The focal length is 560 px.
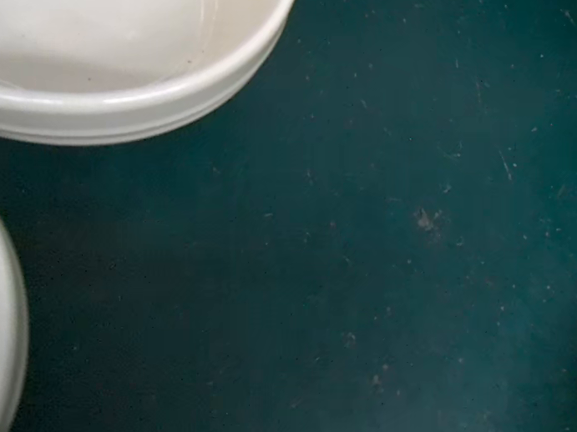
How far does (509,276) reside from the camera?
21.1cm

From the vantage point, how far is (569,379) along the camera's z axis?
201 millimetres

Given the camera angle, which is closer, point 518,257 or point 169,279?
point 169,279

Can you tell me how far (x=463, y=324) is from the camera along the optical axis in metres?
0.202

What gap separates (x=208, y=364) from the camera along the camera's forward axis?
0.186 meters

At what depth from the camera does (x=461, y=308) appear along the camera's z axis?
0.203 metres

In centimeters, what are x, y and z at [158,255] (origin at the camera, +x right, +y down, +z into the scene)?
(-3.6, 1.2, 19.4)

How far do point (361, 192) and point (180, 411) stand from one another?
0.090 m

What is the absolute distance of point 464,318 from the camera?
20.2cm

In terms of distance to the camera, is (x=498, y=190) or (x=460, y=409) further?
(x=498, y=190)

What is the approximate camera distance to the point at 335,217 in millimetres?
207

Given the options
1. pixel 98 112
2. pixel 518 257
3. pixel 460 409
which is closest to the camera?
pixel 98 112

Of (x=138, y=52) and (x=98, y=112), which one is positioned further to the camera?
(x=138, y=52)

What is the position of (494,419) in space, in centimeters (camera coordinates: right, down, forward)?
(7.4, 7.1, 19.2)

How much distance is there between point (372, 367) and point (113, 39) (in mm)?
124

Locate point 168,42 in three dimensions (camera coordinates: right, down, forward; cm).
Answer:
(-3.3, -4.9, 20.4)

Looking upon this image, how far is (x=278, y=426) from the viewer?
0.600ft

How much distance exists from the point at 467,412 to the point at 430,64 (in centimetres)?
13.2

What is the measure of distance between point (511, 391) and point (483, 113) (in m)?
0.110

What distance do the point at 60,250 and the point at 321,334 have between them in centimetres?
7.6

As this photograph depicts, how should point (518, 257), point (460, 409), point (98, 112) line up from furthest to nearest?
point (518, 257) > point (460, 409) > point (98, 112)

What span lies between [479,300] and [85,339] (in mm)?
127

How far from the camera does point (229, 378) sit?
0.185 meters
